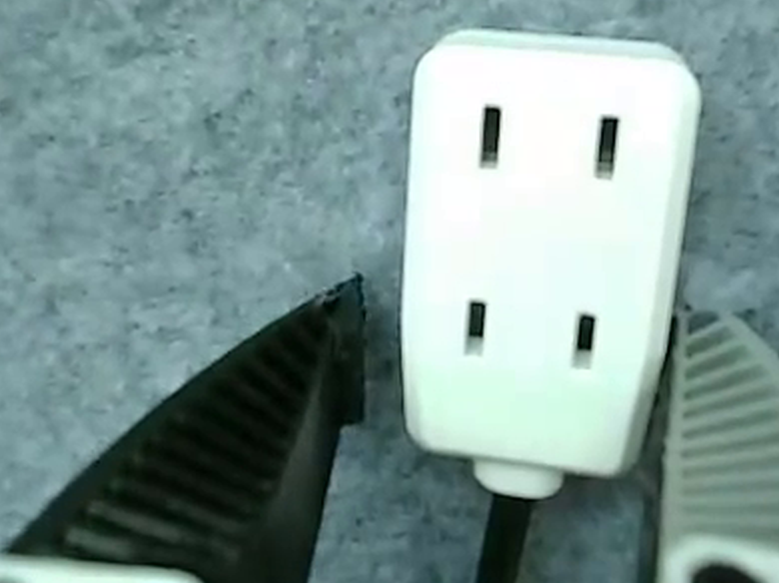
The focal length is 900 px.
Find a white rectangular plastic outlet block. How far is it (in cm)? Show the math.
Position in the image: (550, 138)
Opposite edges: (406, 255), (675, 276)
Span in pixels = √((675 - 406)² + (276 - 255)²) = 270 px
True span ≈ 3.1 cm
Distance from the camera = focal length × true span / span in pixels = 900 × 3.1 / 270 = 10.3 cm
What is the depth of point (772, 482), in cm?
8.6
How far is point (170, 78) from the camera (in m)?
0.114
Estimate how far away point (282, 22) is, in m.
0.111
